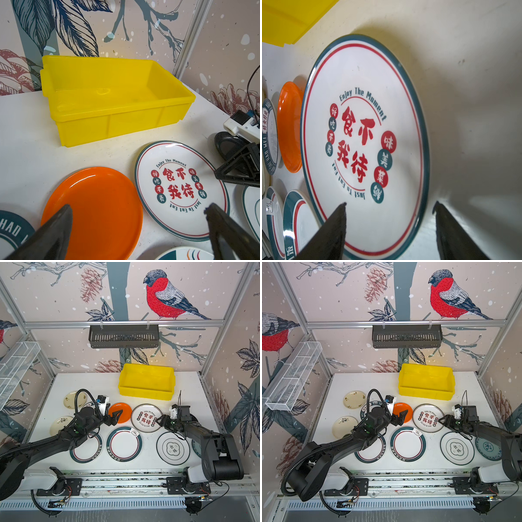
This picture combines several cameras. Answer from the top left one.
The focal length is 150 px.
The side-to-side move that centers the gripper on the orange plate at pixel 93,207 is 7.6 cm to the left.
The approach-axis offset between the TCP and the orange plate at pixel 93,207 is 10.1 cm.
